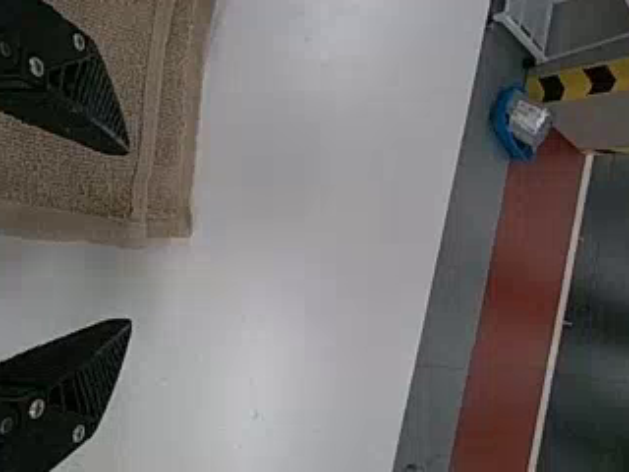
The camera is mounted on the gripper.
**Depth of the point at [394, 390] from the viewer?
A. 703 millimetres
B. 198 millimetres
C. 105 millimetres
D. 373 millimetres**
D

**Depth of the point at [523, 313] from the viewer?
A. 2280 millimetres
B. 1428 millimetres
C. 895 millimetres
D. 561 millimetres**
A

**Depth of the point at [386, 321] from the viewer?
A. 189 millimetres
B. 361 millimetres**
B

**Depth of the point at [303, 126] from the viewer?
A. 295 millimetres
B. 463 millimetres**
A

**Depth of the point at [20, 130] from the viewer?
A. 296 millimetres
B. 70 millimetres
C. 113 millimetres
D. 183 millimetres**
D

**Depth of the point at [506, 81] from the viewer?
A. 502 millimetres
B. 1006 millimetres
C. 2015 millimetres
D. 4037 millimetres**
C

